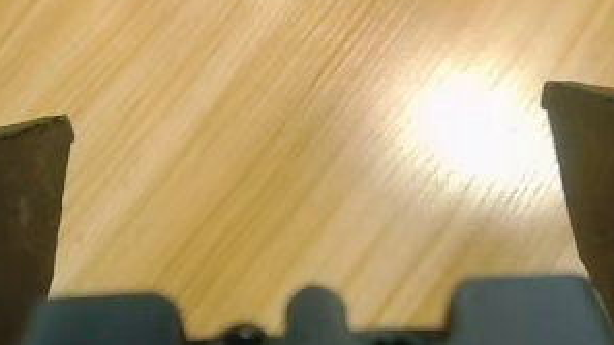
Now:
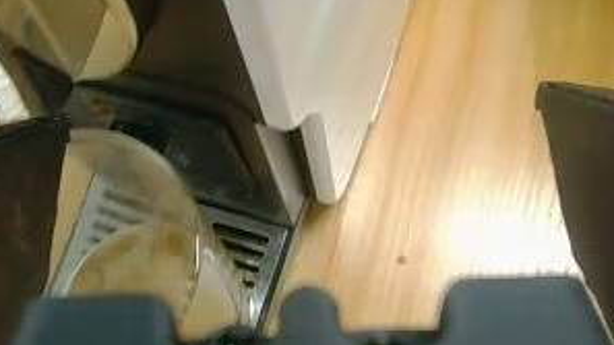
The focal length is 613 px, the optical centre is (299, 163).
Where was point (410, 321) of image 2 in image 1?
out of view
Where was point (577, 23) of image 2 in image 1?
out of view
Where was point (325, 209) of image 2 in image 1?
out of view
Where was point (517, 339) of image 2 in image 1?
on the gripper
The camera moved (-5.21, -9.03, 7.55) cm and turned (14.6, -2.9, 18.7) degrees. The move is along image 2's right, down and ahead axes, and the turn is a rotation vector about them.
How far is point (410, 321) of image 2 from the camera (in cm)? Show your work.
Match in image 1: out of view, so can't triangulate
Depth ≈ 24.1 cm
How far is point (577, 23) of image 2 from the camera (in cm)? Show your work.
Match in image 1: out of view, so can't triangulate
Depth ≈ 28.7 cm
